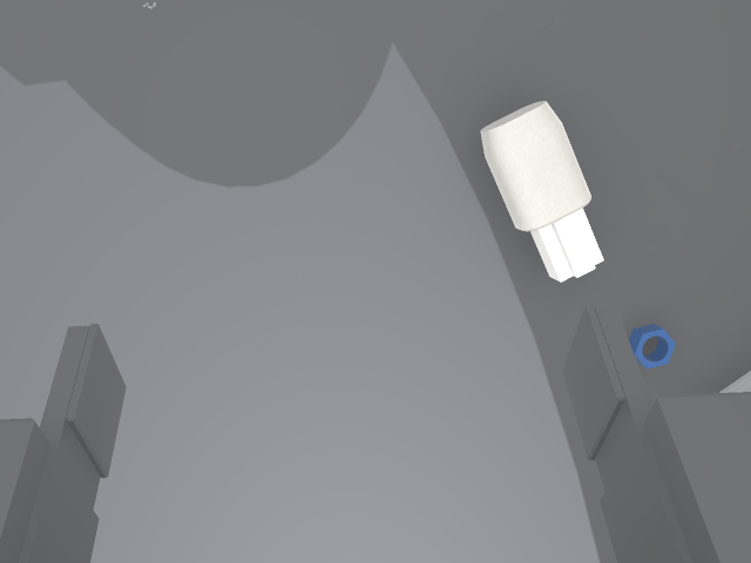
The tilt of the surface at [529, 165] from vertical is 89 degrees.
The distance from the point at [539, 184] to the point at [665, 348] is 5.9 cm.
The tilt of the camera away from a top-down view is 15 degrees.
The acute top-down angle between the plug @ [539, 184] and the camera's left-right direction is 64 degrees.
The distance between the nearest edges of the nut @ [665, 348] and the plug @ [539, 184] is 2.4 cm.
